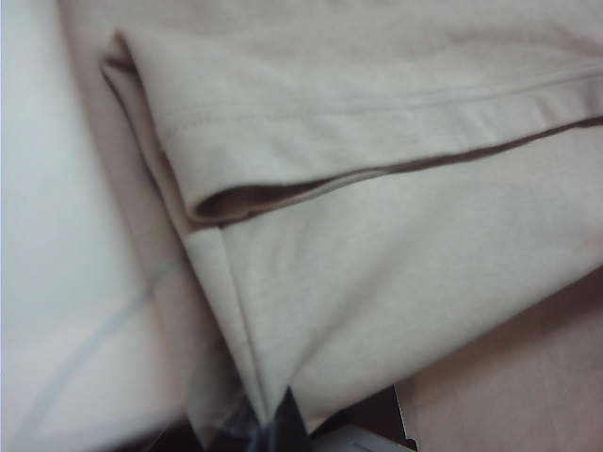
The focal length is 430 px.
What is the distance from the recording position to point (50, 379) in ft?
0.39

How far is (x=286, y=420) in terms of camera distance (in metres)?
0.08

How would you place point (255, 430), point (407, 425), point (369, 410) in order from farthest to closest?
point (407, 425) > point (369, 410) > point (255, 430)

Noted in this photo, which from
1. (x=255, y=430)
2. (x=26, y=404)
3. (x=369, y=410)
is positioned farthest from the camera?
(x=369, y=410)

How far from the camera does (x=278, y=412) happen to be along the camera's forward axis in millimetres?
85

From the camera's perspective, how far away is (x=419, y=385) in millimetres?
1009

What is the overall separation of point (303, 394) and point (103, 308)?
0.06 metres

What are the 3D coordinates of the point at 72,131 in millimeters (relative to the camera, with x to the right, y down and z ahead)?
(-66, -27, 119)

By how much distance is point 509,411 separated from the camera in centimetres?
111.3

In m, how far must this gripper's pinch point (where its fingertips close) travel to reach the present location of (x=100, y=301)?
0.06

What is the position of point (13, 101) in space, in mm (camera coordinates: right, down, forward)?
(-81, -35, 117)

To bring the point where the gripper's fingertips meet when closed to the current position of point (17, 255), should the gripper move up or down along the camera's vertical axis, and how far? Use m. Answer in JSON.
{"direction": "up", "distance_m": 0.030}

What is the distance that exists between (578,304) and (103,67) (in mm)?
1399

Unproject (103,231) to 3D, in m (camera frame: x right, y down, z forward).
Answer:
(-0.060, 0.001, 0.125)

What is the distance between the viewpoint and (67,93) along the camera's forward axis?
0.12 meters

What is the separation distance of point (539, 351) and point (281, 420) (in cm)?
128.0

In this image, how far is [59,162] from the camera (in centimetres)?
12.0

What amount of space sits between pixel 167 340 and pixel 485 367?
1.13m

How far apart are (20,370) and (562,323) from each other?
1.36 m

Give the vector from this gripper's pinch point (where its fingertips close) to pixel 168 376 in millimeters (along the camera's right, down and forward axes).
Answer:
(-33, 7, 35)

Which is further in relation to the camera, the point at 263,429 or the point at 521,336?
the point at 521,336

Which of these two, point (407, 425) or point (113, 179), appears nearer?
point (113, 179)

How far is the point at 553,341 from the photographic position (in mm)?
1181

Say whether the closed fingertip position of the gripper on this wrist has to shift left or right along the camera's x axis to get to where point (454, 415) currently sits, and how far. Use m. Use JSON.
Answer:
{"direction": "right", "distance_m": 0.362}

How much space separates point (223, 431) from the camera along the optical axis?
79 millimetres

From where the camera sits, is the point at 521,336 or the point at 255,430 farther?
the point at 521,336
